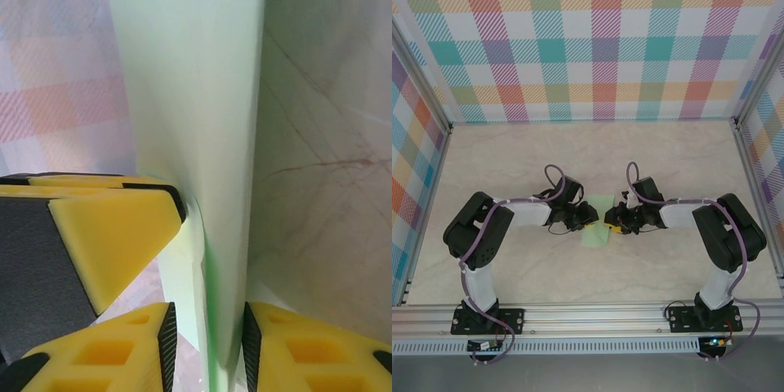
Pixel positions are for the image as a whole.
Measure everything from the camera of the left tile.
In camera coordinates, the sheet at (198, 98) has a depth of 9.3 cm.
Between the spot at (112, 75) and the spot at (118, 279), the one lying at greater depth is the spot at (112, 75).
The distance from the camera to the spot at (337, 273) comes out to 7.8 cm.
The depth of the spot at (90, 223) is 9.0 cm.
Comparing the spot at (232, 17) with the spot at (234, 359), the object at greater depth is the spot at (234, 359).
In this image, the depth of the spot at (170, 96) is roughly 10.5 cm.
